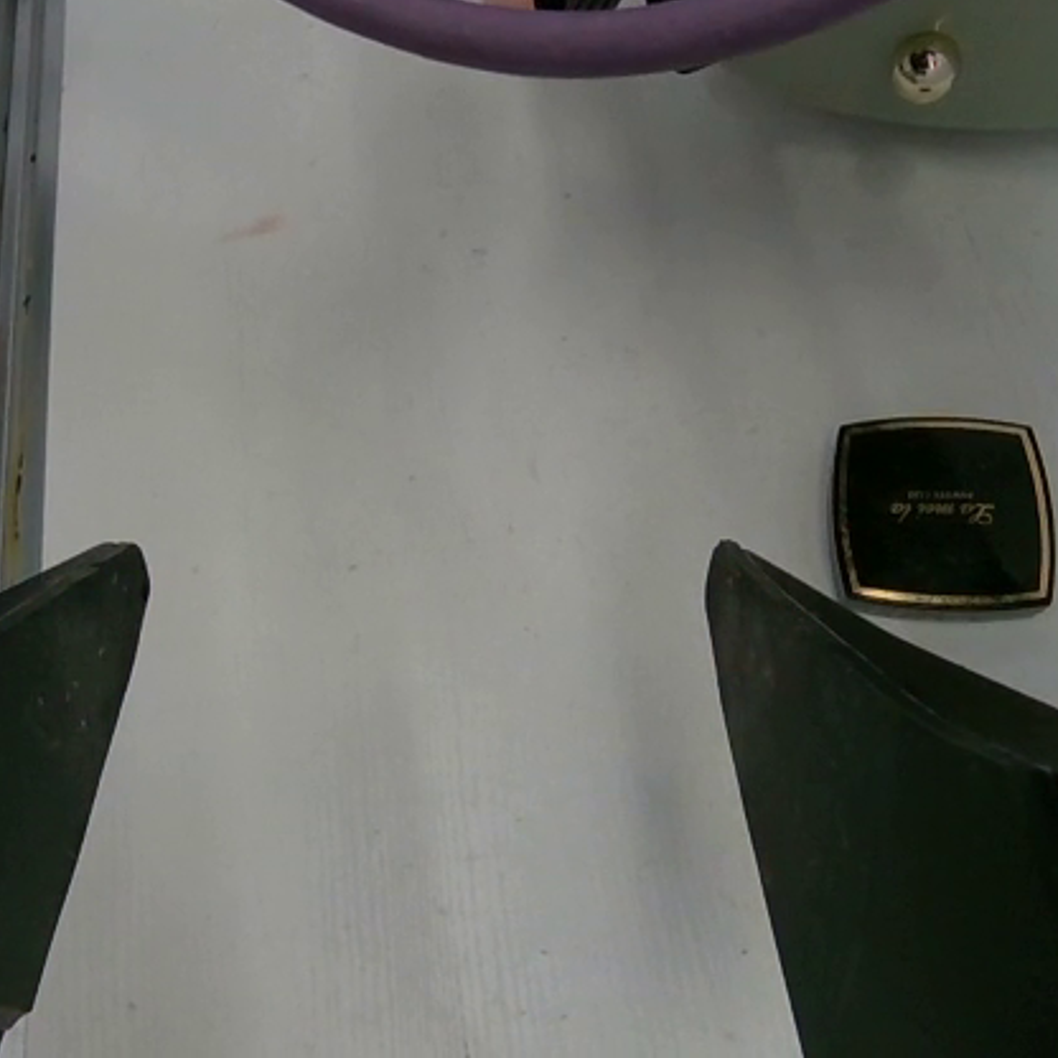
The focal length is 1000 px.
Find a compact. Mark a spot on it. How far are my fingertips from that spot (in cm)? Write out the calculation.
Where the fingertips would meet: at (424, 573), depth ~ 14.9 cm
Compact: at (944, 512), depth ~ 32.3 cm
Forward = object depth - fingertip depth = 32.3 - 14.9 = 17.4 cm
Right of the fingertips ~ 16.2 cm
Down from the fingertips ~ 0.0 cm
Straight-line distance = sqrt(forward**2 + right**2 + down**2) = sqrt(17.4**2 + 16.2**2 + 0.0**2) = 23.8 cm
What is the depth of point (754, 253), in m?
0.396
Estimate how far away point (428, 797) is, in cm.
34.4
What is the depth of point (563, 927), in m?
0.320
